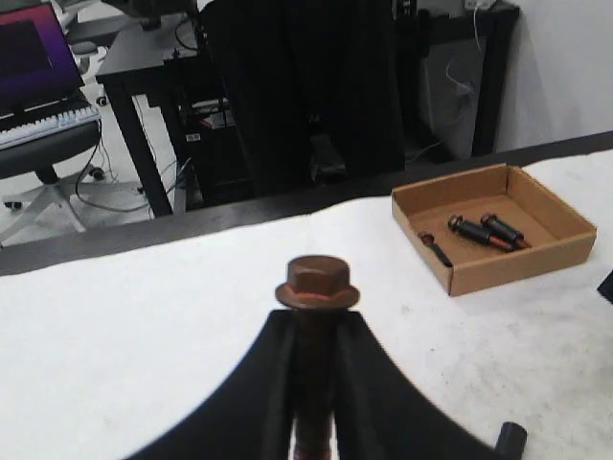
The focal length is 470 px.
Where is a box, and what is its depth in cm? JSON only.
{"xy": [565, 251], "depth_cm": 46.1}
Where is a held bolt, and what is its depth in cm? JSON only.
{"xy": [317, 285], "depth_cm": 10.8}
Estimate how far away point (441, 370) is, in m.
0.396
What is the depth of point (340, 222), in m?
0.579
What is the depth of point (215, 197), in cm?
180.0
